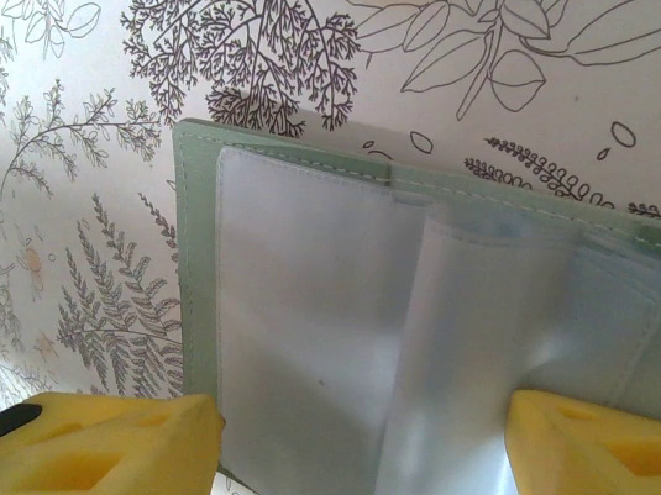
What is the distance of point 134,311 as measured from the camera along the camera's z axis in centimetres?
17.7

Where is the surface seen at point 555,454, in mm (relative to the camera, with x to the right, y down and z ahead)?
(35, 32, 73)

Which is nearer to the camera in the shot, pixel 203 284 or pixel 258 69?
pixel 258 69

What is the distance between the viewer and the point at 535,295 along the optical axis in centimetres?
9.1

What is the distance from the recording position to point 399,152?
0.095 m

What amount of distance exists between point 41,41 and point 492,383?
0.179 metres

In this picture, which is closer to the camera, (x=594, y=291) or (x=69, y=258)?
(x=594, y=291)

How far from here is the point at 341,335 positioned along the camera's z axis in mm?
122

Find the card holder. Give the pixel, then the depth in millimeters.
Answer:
(195, 243), 148 millimeters

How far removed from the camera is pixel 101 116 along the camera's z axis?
157mm

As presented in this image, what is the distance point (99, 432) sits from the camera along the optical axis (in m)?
0.078

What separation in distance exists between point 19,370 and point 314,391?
21.3 centimetres

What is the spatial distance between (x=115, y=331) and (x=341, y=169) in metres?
0.127

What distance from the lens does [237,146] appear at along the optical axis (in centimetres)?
12.6

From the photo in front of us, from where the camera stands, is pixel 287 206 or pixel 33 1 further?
pixel 33 1

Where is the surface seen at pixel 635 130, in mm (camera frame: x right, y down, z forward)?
(46, -18, 69)

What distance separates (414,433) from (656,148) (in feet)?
0.256

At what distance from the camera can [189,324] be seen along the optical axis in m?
0.157
